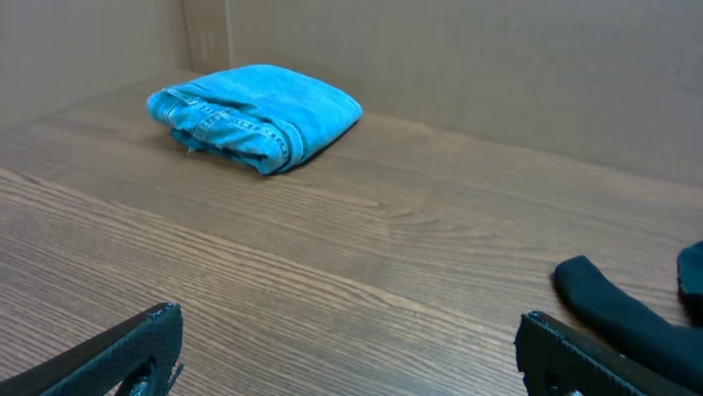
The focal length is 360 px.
Question: What move in the plane at right angles to the fingers makes the tool tip face the dark fabric seen at x=665, y=345 head-on? Report lengths in cm. Reply in plain English.
Answer: Move 23.7 centimetres right and 14.6 centimetres down to align with the dark fabric seen at x=665, y=345.

Question: gripper to the denim seen at x=255, y=113: go left or go right? Reply in plain English.
Answer: Left!

Question: Depth of the denim seen at x=255, y=113 from the viewer? Report lengths in cm. Reply in plain English.
Answer: 42.8 centimetres or so.

